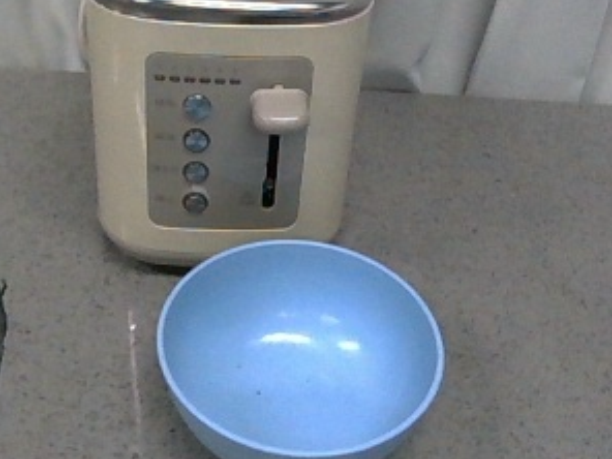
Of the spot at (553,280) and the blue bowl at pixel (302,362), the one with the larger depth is the spot at (553,280).
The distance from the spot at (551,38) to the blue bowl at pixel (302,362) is 15.1 inches.
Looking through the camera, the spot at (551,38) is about 26.9 inches away.
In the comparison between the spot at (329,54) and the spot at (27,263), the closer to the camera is the spot at (329,54).
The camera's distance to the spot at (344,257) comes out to 17.7 inches.
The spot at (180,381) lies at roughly 15.7 inches from the camera.
